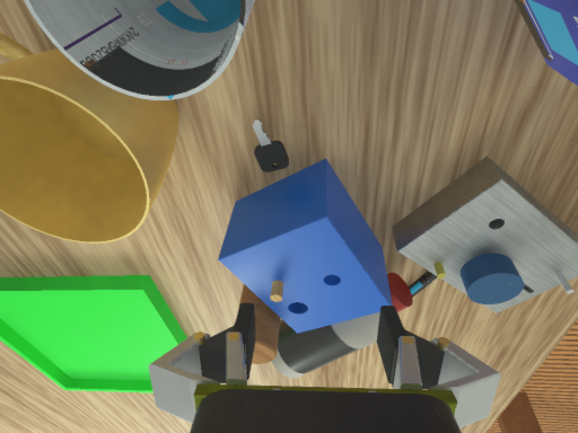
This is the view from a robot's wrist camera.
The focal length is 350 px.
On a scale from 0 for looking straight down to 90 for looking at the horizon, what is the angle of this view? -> 42°
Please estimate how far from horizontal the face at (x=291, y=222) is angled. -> 90°
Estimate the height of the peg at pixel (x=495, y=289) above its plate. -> 0.7 inches
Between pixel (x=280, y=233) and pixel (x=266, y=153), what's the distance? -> 2.4 inches
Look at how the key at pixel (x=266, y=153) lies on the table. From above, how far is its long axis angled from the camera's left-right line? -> 72°
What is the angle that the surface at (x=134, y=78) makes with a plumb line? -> 4°
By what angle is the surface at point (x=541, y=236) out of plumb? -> 90°
